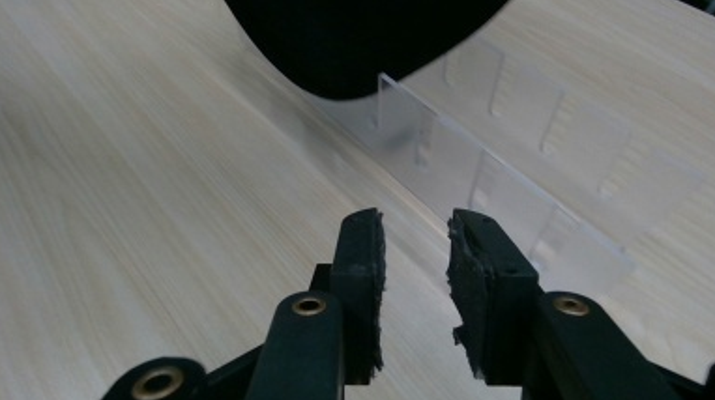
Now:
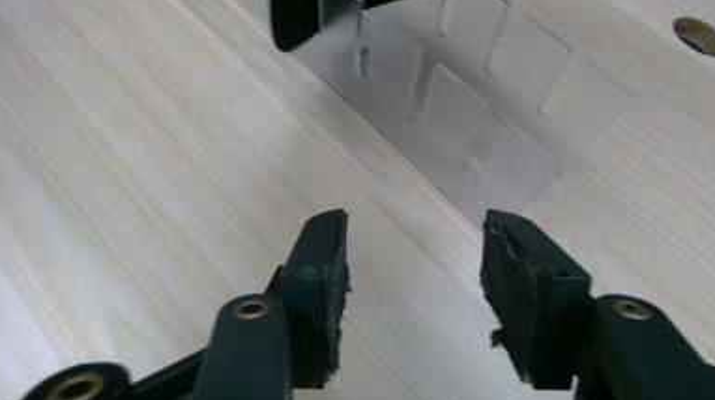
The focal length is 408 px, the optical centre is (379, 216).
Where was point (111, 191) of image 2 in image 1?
[191, 291]
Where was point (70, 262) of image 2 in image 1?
hidden
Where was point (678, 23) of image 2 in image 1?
out of view
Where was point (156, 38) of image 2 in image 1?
[225, 135]
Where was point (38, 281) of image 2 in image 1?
hidden
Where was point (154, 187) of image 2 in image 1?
[230, 285]
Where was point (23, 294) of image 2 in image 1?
out of view
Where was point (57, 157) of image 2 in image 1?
[142, 259]
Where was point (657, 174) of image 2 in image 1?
out of view
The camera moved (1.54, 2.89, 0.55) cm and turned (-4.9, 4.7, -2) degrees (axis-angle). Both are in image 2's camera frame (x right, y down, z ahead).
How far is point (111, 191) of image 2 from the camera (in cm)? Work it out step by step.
In image 1: (191, 291)
Lens distortion: small
With the camera's turn undone = (191, 291) rotated by (4.9, -4.7, 2) degrees = (149, 250)
Shift in y = 250 − 191 = 59 px
Pixels from centre = 250 − 216 = 34 px
Depth = (focal length × move down − pixels from centre × move ahead) / shift = (408 × 2.89 − 34 × 0.55) / 59 = (1179.12 − 18.7) / 59 = 1160.42 / 59 = 19.7 cm
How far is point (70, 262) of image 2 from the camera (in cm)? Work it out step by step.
In image 1: hidden, so can't triangulate
Depth ≈ 17.4 cm
